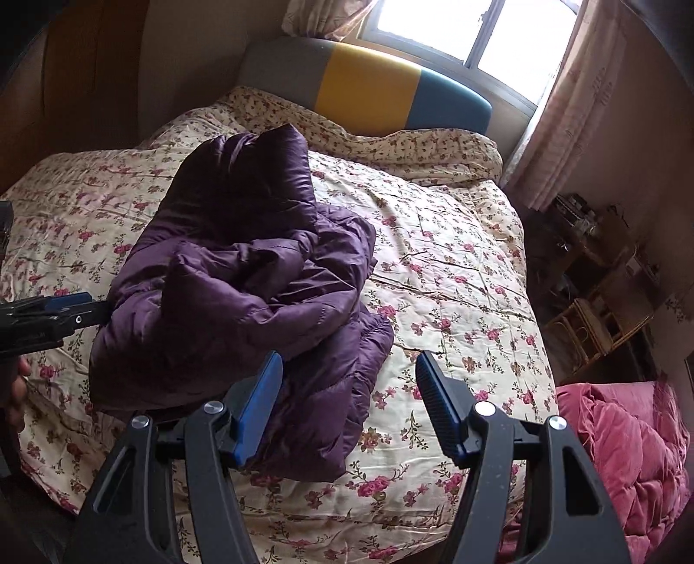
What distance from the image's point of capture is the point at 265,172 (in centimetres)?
20.4

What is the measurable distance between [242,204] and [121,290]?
0.126 m

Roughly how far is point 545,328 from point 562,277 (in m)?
0.412

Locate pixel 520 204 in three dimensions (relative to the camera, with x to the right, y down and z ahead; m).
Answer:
(0.965, -0.466, 1.186)

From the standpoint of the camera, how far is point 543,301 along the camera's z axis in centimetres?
134.5

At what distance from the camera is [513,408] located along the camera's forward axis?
0.306 m

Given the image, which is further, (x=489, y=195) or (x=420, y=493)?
(x=489, y=195)

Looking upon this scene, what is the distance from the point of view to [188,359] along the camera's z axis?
0.128 metres

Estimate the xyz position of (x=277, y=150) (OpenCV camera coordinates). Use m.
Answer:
(-0.059, -0.119, 0.202)

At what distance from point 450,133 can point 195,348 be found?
1200 millimetres

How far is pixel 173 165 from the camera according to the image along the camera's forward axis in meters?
0.450

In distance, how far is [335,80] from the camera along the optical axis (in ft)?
2.712

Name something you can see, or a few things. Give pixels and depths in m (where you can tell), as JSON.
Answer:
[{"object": "jacket", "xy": [243, 295]}, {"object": "bed", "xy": [456, 269], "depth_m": 0.473}]

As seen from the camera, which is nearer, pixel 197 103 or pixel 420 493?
pixel 420 493

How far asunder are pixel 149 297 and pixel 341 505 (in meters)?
0.249

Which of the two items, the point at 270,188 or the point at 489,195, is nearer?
the point at 270,188

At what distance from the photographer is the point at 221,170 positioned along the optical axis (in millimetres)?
211

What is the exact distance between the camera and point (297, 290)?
0.625ft
